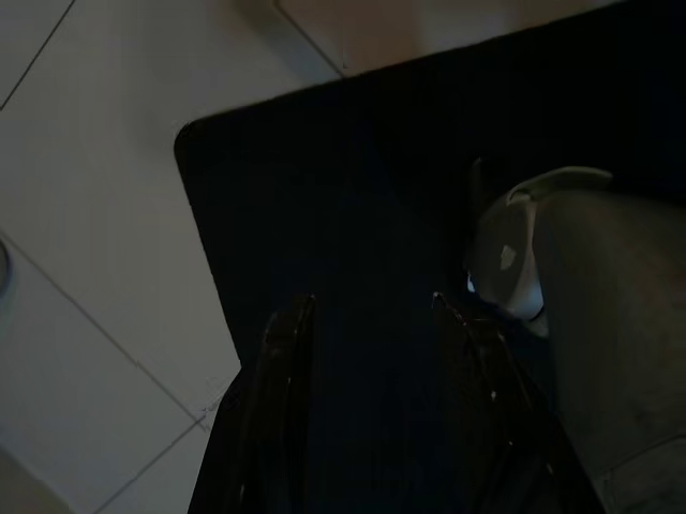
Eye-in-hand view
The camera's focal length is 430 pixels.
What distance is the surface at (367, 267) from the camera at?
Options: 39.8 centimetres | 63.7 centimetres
63.7 centimetres
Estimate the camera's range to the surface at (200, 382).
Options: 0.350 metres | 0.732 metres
0.732 metres
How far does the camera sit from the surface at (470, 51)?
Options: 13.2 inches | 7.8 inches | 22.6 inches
22.6 inches
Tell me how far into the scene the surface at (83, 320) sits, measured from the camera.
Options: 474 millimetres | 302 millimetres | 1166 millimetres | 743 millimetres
743 millimetres
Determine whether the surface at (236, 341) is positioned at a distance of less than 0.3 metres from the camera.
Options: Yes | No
No
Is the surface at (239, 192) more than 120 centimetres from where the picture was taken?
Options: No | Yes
No
